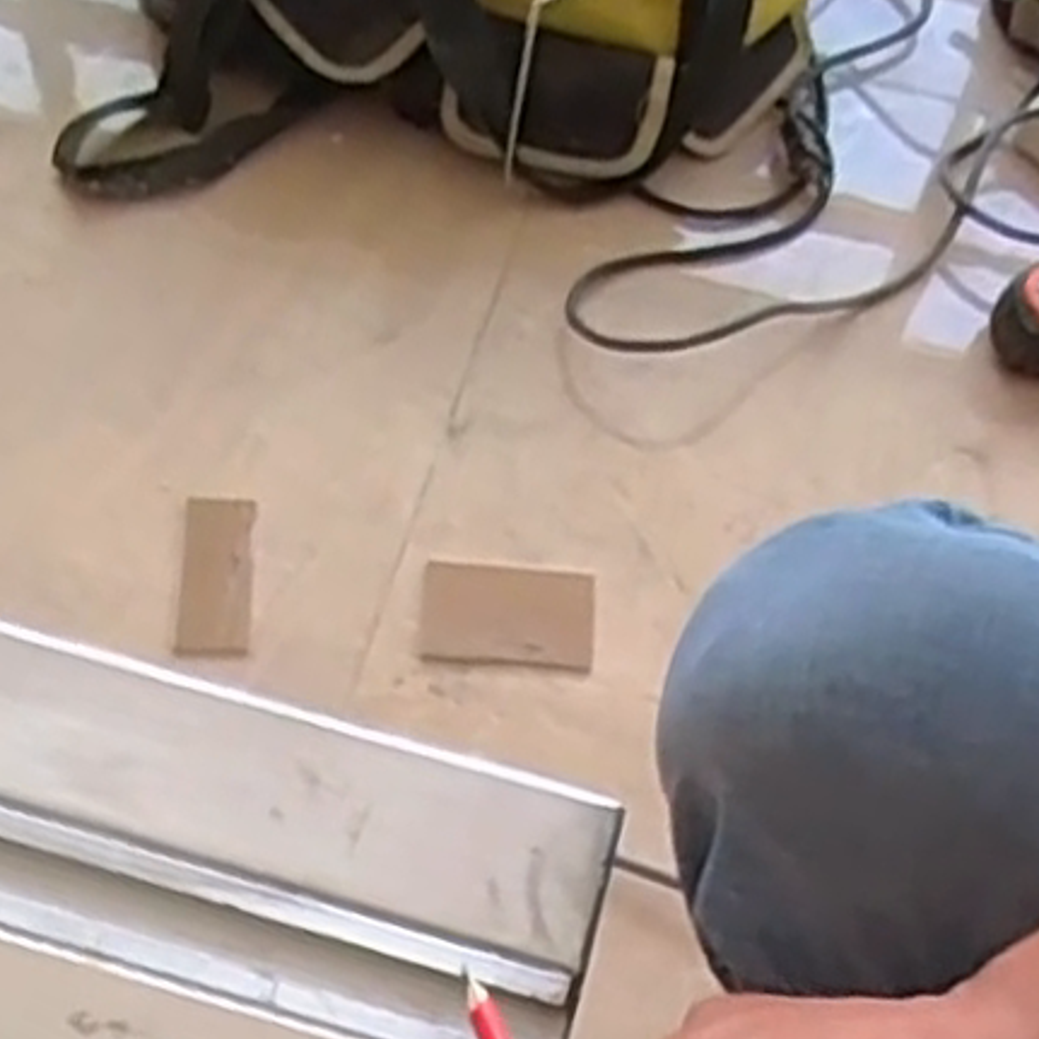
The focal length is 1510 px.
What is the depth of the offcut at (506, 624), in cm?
78.9
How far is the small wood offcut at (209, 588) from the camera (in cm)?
79.7
